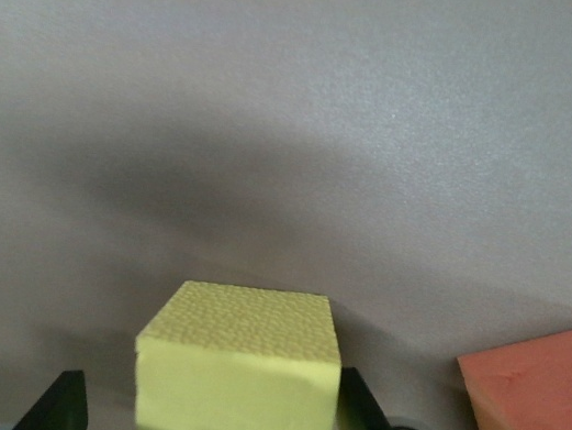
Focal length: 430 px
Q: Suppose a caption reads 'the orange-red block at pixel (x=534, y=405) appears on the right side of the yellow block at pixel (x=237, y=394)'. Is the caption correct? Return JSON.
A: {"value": "yes"}
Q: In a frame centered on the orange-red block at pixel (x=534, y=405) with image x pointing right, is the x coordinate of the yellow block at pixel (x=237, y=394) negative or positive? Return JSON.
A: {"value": "negative"}
